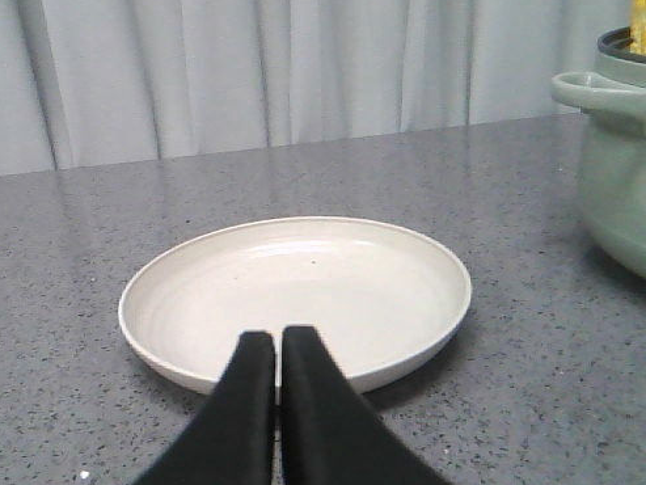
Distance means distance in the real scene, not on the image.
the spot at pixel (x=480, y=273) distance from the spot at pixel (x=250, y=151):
392 mm
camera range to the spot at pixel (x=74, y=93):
698 mm
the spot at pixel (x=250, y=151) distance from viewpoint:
756 mm
